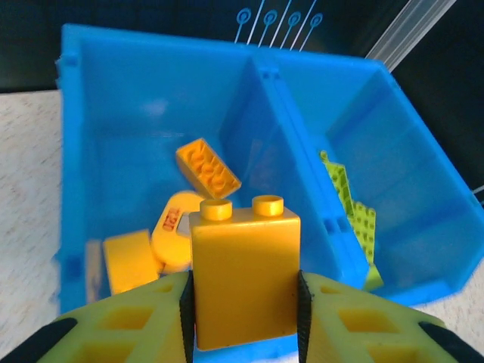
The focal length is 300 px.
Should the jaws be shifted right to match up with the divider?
yes
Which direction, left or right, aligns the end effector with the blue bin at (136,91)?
left
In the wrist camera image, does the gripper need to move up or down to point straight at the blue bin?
up
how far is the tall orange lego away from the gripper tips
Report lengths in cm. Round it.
1 cm
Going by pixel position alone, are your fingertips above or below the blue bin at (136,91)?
below
